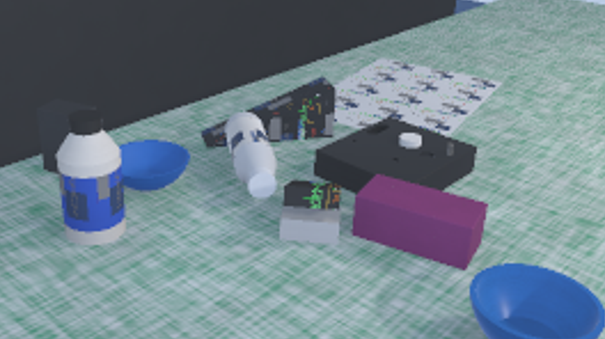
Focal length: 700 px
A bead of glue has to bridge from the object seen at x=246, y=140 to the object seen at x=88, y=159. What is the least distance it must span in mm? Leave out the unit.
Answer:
127
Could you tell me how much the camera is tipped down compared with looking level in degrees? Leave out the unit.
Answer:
27
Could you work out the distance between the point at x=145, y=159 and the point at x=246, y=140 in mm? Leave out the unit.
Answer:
121
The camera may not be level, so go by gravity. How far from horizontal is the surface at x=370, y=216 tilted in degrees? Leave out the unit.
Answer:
90
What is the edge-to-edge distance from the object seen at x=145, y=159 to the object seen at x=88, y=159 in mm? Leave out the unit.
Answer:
31
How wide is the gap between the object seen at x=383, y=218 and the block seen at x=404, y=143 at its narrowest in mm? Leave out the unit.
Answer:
12
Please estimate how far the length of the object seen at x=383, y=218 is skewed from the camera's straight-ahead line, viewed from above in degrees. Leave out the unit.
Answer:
64
